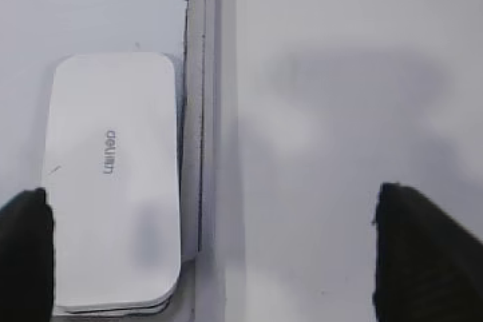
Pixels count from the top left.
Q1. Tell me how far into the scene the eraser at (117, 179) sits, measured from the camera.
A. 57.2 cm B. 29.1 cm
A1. B. 29.1 cm

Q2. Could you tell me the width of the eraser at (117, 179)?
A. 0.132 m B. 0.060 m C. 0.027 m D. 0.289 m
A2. B. 0.060 m

